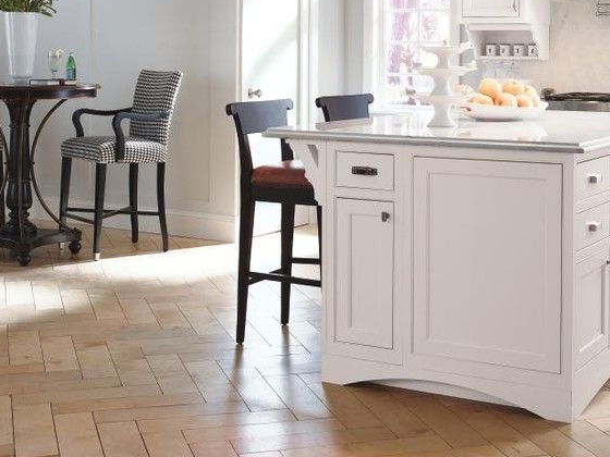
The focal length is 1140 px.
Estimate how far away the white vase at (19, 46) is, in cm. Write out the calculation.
Opposite edges: (22, 11), (22, 81)
Actual span ≈ 39.7 cm
Span in pixels = 81 − 11 = 70 px
Depth = focal length × actual span / span in pixels = 1140 × 39.7 / 70 = 646.5 cm
